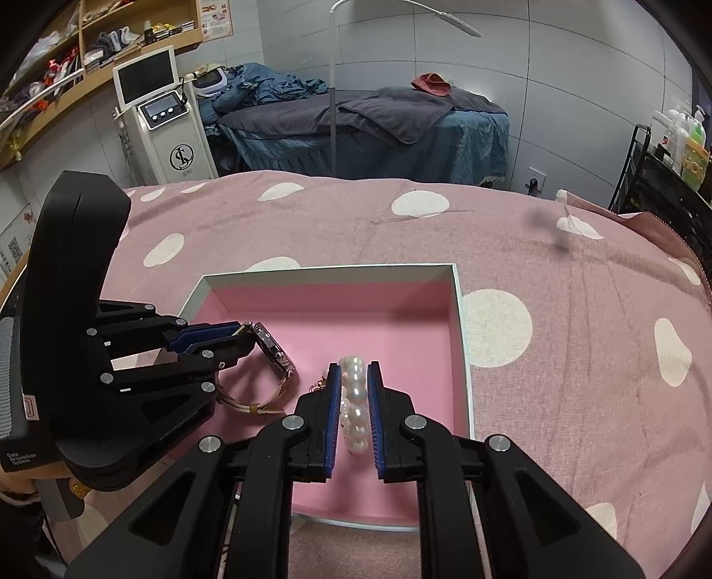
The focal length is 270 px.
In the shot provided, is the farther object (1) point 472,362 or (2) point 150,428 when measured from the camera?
(1) point 472,362

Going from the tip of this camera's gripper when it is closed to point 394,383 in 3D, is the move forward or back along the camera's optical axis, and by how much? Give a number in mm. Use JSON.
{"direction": "forward", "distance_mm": 41}

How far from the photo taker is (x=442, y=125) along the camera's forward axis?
1.921ft

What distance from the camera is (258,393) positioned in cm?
17.4

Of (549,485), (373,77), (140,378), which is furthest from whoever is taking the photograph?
(373,77)

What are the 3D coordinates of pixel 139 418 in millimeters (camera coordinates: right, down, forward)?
(-85, 46, 74)

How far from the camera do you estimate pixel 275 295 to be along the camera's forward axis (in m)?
0.208

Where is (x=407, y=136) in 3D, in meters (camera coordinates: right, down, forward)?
(0.137, -0.428, 0.614)

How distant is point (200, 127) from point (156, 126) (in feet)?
0.821

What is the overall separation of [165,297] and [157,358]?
5.08 inches

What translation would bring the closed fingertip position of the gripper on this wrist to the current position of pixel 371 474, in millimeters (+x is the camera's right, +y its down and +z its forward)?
(8, 62, 3)

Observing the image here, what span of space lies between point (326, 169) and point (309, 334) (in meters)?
0.830

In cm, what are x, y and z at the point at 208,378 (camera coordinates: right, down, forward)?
(-7.6, 4.1, 12.3)

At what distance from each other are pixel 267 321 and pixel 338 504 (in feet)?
0.497

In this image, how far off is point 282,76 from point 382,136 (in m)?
1.245

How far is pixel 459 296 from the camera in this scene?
145 mm

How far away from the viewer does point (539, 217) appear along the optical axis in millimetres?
254

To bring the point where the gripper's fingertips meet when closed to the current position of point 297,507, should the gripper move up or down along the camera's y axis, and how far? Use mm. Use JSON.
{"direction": "down", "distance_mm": 78}

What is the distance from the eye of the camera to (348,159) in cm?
74.0

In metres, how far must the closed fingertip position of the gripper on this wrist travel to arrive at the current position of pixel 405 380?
0.054

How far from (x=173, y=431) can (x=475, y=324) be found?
0.637 feet

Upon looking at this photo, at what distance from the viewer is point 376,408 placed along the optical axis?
0.085m

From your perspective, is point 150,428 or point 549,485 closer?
point 549,485

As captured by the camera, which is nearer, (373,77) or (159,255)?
(159,255)

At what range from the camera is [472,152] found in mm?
663

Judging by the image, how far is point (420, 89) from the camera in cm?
60.1

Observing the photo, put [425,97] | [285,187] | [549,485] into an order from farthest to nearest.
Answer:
[425,97] > [285,187] > [549,485]
